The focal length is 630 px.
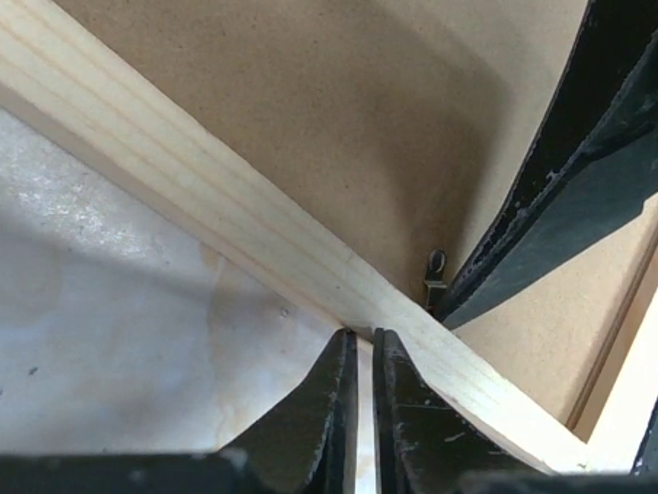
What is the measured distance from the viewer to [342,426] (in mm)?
90

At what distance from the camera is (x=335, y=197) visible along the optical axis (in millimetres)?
148

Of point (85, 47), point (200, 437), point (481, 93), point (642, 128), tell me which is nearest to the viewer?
point (85, 47)

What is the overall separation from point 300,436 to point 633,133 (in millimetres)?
93

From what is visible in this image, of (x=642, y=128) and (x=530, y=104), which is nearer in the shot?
(x=642, y=128)

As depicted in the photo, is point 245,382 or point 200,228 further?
point 245,382

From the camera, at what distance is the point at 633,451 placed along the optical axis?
11.99 inches

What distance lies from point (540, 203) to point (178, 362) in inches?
3.46

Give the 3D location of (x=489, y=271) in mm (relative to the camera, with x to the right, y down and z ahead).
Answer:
(40, 6, 154)

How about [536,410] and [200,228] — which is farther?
[536,410]

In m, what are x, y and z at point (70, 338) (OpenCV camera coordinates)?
(-0.051, 0.018, 0.125)

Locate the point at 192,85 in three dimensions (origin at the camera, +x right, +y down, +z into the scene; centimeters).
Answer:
(-2.6, -3.1, 12.3)

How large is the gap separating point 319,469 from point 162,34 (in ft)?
0.281

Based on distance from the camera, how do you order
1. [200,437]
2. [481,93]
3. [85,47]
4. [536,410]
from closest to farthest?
1. [85,47]
2. [200,437]
3. [481,93]
4. [536,410]

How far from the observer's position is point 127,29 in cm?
11.6

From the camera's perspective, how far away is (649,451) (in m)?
0.315

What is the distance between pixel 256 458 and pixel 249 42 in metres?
0.085

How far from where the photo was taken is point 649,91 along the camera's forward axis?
0.382 ft

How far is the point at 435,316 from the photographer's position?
17.1 centimetres

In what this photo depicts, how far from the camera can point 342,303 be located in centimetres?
14.0

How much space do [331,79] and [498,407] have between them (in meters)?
0.110

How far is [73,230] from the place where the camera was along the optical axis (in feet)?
0.401

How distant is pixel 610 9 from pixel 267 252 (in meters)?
0.078
